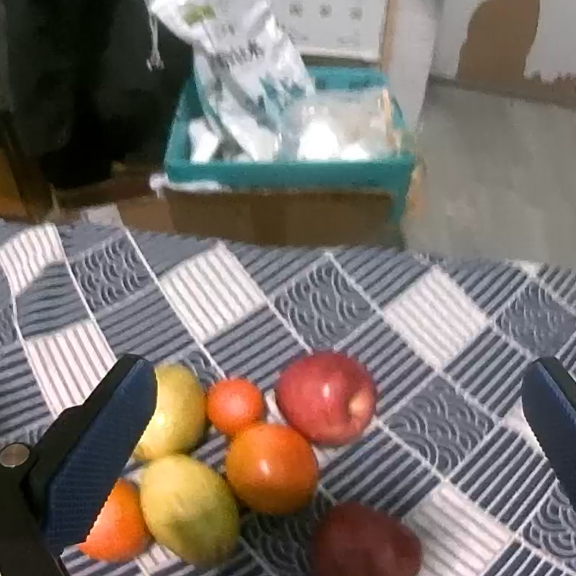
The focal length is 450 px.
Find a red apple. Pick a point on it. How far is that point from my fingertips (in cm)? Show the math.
Where the fingertips would meet: pixel (344, 360), depth ≈ 12.9 cm
Red apple: pixel (325, 395), depth ≈ 28.8 cm
Ahead = object depth - fingertip depth = 28.8 - 12.9 = 15.9 cm
Right of the fingertips ≈ -1.1 cm
Down from the fingertips ≈ 6.9 cm
Straight-line distance = √(ahead² + right² + down²) = √(15.9² + (-1.1)² + 6.9²) = 17.4 cm
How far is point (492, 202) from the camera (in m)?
1.159
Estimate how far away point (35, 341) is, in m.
0.320
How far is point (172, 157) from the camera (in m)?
0.580
